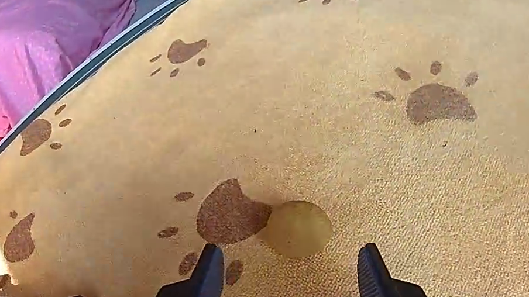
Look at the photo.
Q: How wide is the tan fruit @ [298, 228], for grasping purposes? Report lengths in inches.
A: 1.3 inches
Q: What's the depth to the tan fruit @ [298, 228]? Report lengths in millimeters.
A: 159 millimeters
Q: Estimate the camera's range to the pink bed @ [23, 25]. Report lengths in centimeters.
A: 94.7 centimeters
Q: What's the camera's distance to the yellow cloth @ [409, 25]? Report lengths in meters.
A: 0.265 meters
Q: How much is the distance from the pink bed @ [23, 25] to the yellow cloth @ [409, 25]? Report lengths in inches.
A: 50.9 inches
